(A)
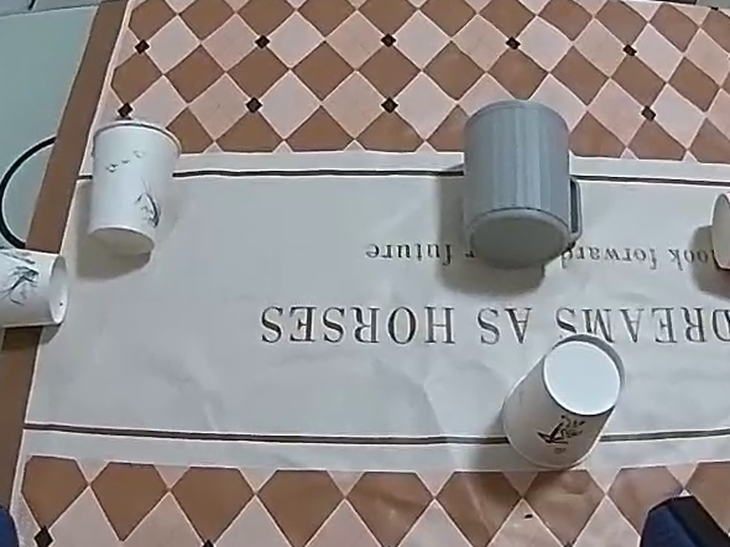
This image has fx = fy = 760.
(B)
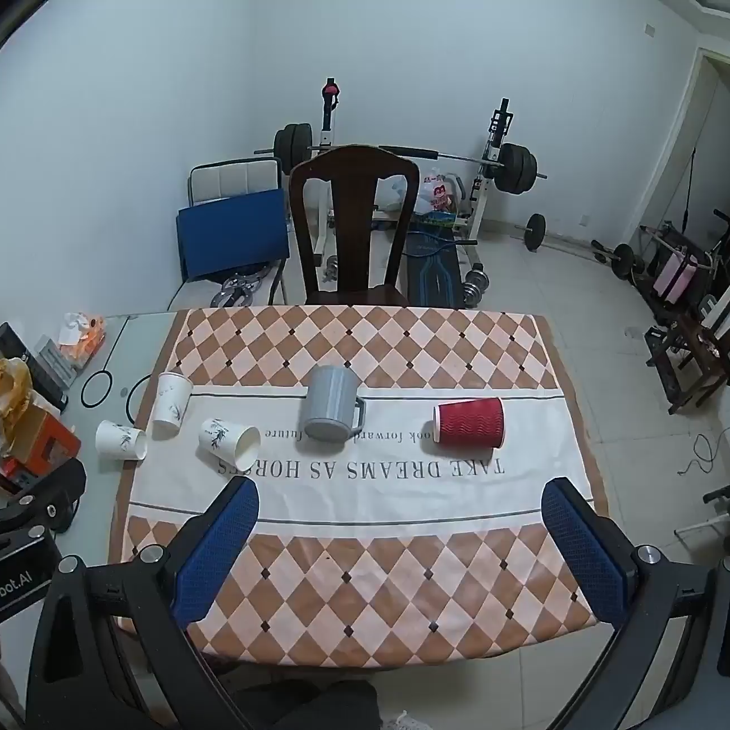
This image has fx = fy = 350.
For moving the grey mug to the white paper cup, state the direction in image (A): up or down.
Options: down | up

down

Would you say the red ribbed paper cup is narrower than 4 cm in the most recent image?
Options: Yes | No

No

